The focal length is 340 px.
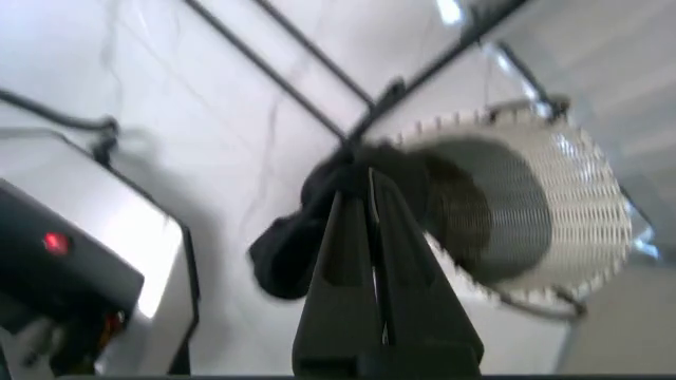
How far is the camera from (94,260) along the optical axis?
48.5cm

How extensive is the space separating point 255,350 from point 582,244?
748 mm

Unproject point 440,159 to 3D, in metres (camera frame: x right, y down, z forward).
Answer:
(0.266, -0.075, 0.851)

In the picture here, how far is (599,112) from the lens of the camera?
113.9 cm

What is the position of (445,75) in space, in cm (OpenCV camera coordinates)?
(36.1, -37.3, 110.6)

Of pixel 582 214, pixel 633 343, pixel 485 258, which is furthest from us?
pixel 633 343

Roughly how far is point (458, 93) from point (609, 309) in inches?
33.81

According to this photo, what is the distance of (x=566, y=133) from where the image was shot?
61.3 cm

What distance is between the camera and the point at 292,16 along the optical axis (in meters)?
0.949

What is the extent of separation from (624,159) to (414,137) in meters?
1.100

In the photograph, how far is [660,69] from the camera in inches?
37.67

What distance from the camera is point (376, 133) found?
101.1cm

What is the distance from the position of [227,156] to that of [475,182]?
2.055 feet

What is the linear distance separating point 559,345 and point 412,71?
3.313ft

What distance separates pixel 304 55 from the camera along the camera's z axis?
942mm

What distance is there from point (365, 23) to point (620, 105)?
0.857 meters

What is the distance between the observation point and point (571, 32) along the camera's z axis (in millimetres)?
1036

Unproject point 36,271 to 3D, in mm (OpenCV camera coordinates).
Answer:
(-418, 115, 474)

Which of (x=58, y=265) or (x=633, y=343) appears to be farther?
(x=633, y=343)

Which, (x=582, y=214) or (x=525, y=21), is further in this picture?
(x=525, y=21)

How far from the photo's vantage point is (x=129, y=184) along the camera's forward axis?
1.735 ft

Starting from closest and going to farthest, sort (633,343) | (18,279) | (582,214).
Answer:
(18,279)
(582,214)
(633,343)

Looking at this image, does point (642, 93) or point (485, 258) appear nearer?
point (485, 258)
